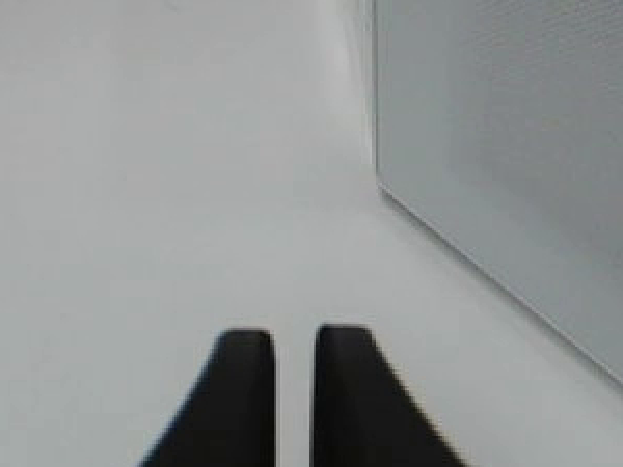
Input: So how far away from us is the point at (90,19) in this picture?
[A] 57.9cm
[B] 37.3cm
[C] 24.0cm
Output: A
Input: The point at (34,28) is how far from the camera?
[A] 57.7cm
[B] 37.8cm
Output: A
Input: please estimate depth for the point at (271,36)
[A] 24.7cm
[B] 55.9cm
[C] 16.5cm
[D] 37.2cm
Output: B
Input: What's the distance to the point at (127,189) from the camera position?
[A] 31.3cm
[B] 19.6cm
[C] 49.9cm
[D] 79.7cm
Output: C
Input: Camera-to-point at (237,194) range?
[A] 29.7cm
[B] 49.2cm
Output: B
Input: What distance is the point at (499,457) from the camera at?
[A] 13.3cm
[B] 40.5cm
[C] 7.6cm
[D] 23.2cm
Output: B
Input: I'm wondering how far the point at (356,308) is from the point at (90,19).
[A] 12.4cm
[B] 25.0cm
[C] 6.1cm
[D] 50.4cm
Output: B
Input: Can you tell how far the point at (356,308) is from the camera?
[A] 44.9cm
[B] 29.9cm
Output: A
